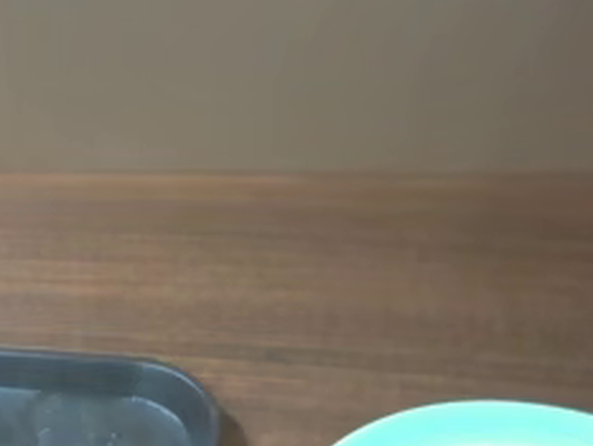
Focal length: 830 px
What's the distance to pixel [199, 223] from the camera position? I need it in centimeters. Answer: roughly 55.7cm
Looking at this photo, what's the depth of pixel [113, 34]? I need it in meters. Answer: roughly 0.580m
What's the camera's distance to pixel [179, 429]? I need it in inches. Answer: roughly 14.6in
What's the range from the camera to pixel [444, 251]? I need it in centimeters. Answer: roughly 53.3cm
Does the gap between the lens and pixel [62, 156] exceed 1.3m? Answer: no
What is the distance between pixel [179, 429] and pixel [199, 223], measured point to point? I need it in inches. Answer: roughly 8.2in
